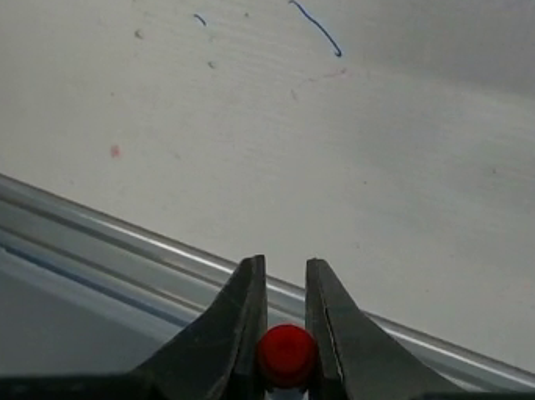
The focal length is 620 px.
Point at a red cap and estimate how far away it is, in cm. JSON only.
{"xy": [285, 352], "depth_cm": 10.7}
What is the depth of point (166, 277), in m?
0.325
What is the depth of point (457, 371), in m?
0.267
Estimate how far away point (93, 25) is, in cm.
24.1
